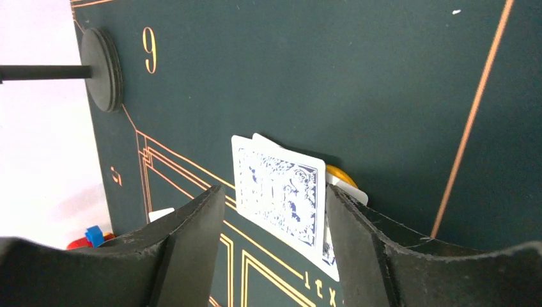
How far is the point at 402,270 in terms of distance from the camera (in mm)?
60

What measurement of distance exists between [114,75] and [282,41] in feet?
0.895

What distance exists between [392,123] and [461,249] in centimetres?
7.1

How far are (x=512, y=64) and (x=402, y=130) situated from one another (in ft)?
0.143

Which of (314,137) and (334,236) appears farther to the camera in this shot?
(314,137)

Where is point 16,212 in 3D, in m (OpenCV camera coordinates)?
(-0.483, 0.102, 0.510)

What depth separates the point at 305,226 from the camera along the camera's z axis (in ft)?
0.583

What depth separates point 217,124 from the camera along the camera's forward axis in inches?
8.86

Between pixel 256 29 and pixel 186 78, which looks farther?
pixel 186 78

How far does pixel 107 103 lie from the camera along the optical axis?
1.214ft

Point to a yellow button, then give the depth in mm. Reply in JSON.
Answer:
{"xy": [339, 173], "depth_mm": 150}

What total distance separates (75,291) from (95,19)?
44.1 cm

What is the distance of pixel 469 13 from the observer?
9.9 cm

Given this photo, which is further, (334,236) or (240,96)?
(240,96)

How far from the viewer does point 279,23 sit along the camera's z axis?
0.526ft

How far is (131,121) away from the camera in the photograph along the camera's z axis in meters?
0.357

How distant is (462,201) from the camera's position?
113 mm

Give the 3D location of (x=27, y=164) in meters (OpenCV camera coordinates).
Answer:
(-0.451, 0.013, 0.497)
